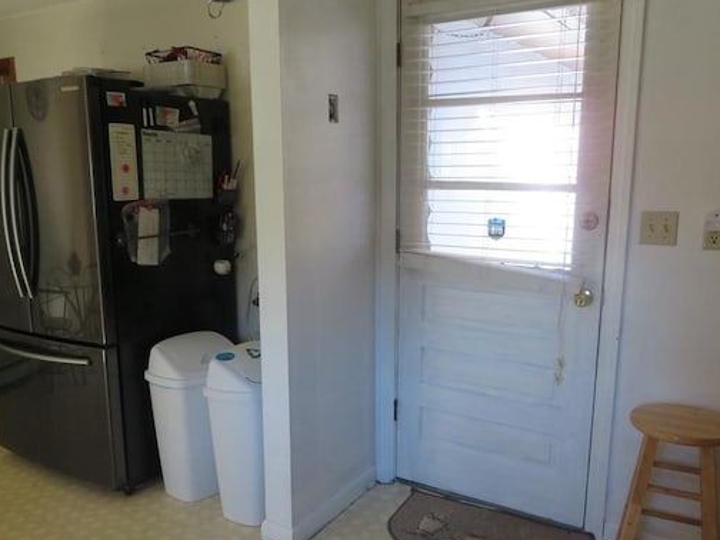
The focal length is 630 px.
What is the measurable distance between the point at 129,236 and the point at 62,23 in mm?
1739

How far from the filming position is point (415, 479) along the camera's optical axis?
9.07 ft

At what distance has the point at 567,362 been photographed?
7.69 feet

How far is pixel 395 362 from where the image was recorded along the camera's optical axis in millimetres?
2720

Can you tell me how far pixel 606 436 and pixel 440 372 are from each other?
671mm

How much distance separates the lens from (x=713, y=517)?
1931 mm

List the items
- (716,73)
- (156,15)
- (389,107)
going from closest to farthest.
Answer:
1. (716,73)
2. (389,107)
3. (156,15)

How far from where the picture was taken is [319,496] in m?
2.44

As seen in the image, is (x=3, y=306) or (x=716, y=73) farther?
(x=3, y=306)

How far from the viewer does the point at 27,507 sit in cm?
256

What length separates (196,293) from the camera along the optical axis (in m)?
2.87

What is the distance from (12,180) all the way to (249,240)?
1.04m

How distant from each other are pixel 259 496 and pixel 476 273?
122 cm

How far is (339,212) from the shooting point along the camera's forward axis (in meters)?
2.42

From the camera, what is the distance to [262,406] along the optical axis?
2.38m

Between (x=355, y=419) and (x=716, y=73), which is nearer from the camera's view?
(x=716, y=73)

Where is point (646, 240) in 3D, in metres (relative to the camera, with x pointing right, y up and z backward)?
(0.96, 0.10, -2.15)

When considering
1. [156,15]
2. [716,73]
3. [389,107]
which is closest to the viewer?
[716,73]

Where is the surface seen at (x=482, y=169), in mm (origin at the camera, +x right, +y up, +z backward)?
(457, 377, -2394)

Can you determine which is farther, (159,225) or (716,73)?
(159,225)

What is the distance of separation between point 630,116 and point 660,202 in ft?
0.98

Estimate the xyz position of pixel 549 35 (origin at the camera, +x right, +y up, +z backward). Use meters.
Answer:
(0.65, 0.81, -2.23)

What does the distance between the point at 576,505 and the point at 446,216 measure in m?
1.22
